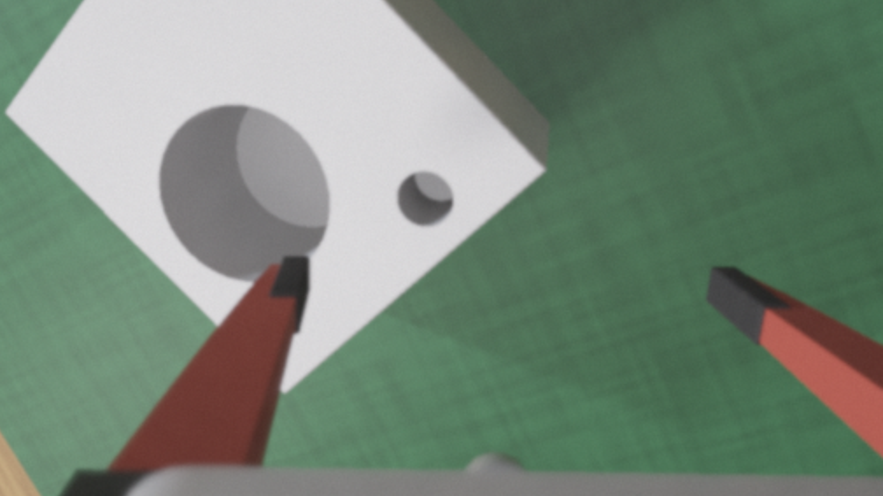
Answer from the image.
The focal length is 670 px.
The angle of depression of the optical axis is 68 deg.
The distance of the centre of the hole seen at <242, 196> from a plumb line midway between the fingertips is 0.066 metres.
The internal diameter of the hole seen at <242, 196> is 0.045 metres.
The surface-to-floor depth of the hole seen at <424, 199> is 0.022 metres.
